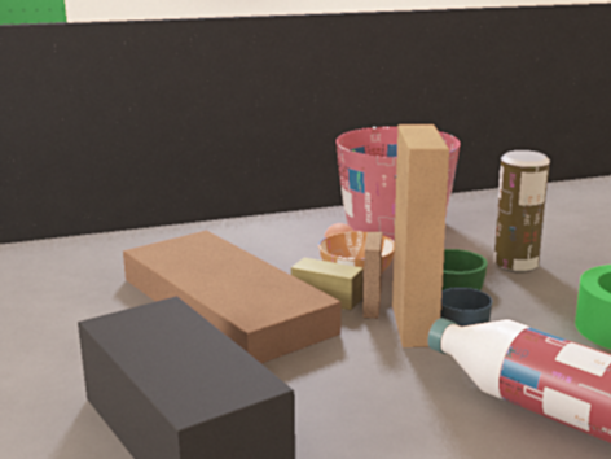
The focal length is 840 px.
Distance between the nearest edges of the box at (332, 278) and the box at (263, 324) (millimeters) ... 11mm
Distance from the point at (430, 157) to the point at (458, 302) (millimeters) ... 193mm
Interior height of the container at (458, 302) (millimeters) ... 26mm
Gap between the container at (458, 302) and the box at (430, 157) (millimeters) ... 4mm
